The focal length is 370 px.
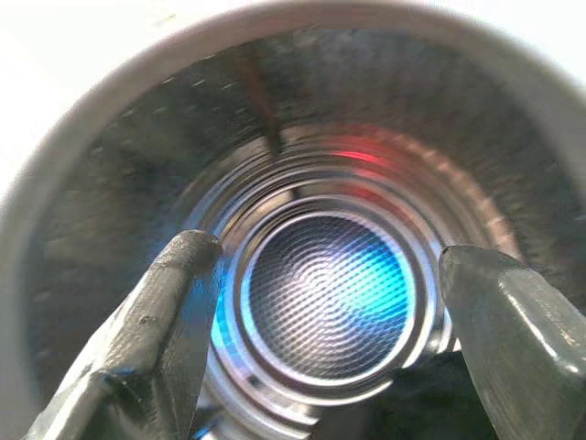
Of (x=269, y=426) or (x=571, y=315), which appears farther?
(x=269, y=426)

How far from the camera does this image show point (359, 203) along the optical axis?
2.341 ft

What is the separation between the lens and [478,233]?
2.032 ft

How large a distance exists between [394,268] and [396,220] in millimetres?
89

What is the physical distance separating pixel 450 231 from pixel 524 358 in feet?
2.088

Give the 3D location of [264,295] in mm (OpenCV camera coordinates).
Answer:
(-60, 144, 691)

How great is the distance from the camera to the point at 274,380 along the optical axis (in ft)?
2.158

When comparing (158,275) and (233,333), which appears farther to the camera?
(233,333)

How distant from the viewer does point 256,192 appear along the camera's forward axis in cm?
72.4

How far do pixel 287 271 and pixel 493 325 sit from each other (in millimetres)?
630

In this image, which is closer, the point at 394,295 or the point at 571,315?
the point at 571,315

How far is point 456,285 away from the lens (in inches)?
3.53

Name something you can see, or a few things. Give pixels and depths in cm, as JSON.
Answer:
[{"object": "drum", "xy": [324, 292], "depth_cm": 68.1}]

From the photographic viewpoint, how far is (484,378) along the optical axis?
0.078 m

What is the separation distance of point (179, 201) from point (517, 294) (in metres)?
0.623

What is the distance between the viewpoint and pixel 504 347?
0.222 feet

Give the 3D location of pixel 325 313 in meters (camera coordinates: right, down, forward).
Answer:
(0.052, 0.173, 0.675)

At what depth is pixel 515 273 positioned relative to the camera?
0.070 meters
